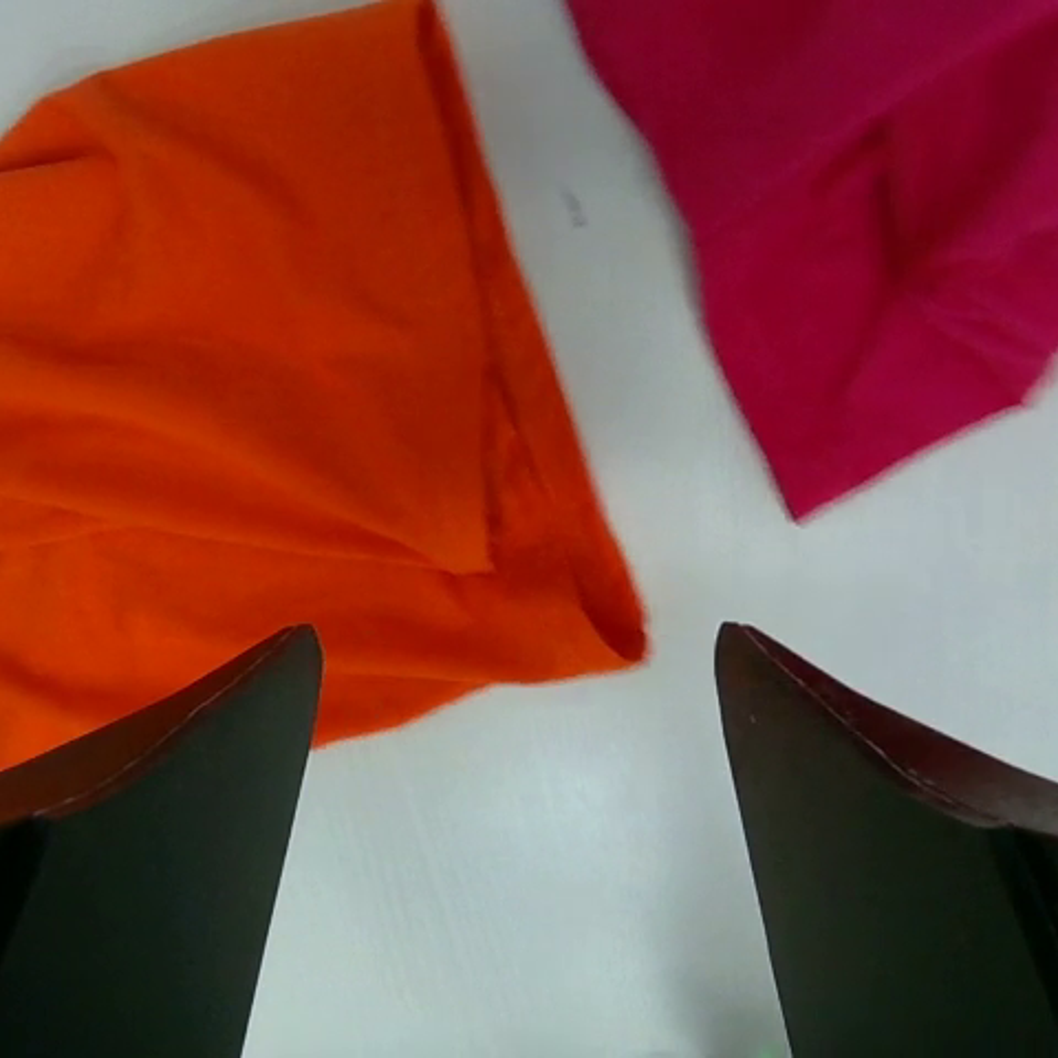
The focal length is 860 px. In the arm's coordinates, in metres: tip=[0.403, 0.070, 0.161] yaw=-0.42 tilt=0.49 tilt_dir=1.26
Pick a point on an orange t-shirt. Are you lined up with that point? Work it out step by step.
Orange t-shirt: at (184, 380)
Where the gripper would land: (545, 424)
Offset right in the picture ≈ -0.118 m
Offset up in the picture ≈ 0.015 m
Picture right, in the arm's axes = (cos(yaw), sin(yaw)) = (cos(-0.42), sin(-0.42)) = (0.913, -0.408)
Picture up, in the arm's axes = (-sin(yaw), cos(yaw)) = (0.408, 0.913)
Move = offset right × picture right + offset up × picture up = -0.118 × (0.913, -0.408) + 0.015 × (0.408, 0.913) = (-0.102, 0.062) m
New position = tip + move = (0.403, 0.070) + (-0.102, 0.062) = (0.301, 0.132) m
Distance to move = √((-0.102)² + 0.062²) = 0.119 m
Lined up (within 0.02 m)? 0.119 ≥ 0.02, so no
